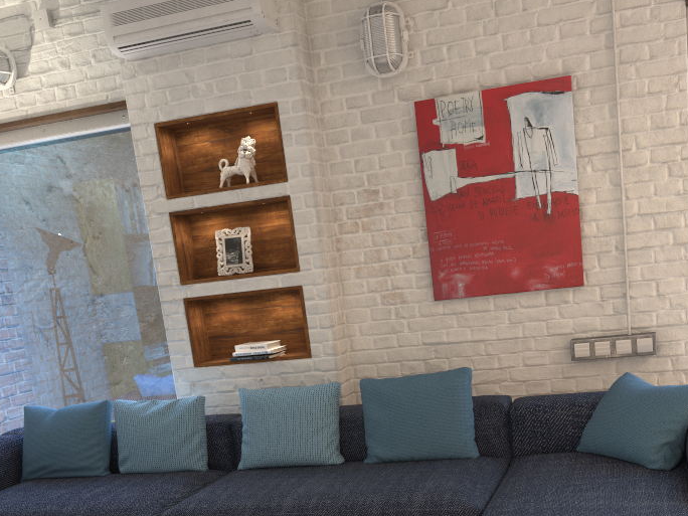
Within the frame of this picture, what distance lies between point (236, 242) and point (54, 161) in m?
1.27

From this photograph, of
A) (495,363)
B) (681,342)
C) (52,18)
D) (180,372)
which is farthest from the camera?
(52,18)

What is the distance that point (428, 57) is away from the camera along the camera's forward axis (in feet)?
14.8

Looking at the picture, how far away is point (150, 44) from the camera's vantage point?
15.1 ft

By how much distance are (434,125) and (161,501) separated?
7.23 feet

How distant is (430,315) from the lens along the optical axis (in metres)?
4.53

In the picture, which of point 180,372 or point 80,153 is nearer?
point 180,372

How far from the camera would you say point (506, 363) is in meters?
4.41

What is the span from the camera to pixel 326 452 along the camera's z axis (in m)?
4.06

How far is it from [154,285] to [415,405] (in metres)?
1.91

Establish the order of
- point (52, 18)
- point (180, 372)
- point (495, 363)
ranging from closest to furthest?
point (495, 363)
point (180, 372)
point (52, 18)

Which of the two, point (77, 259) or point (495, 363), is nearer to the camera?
point (495, 363)

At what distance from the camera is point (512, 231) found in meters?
4.35

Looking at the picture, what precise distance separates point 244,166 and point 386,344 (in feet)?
3.75

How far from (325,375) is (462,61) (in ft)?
5.40

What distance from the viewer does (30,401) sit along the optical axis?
18.0 feet

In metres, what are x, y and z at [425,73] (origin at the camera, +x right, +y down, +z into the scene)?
(0.40, -0.86, 4.51)

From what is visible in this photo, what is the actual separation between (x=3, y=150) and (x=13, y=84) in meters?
0.42

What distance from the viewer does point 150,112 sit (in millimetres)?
4800

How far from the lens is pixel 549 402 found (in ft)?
12.9

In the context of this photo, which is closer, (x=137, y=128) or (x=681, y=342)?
(x=681, y=342)

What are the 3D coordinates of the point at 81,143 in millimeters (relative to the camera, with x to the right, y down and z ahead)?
(-1452, -605, 5254)

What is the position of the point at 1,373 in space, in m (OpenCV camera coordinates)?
(-2.12, 0.72, 5.53)
